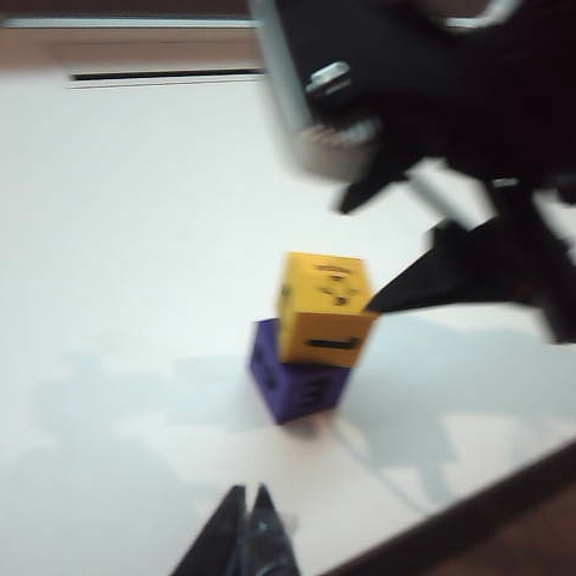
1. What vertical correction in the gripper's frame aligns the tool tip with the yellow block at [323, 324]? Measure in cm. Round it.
down by 9
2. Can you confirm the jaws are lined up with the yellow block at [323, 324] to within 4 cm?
no
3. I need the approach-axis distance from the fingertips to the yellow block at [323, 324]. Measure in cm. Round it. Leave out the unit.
20
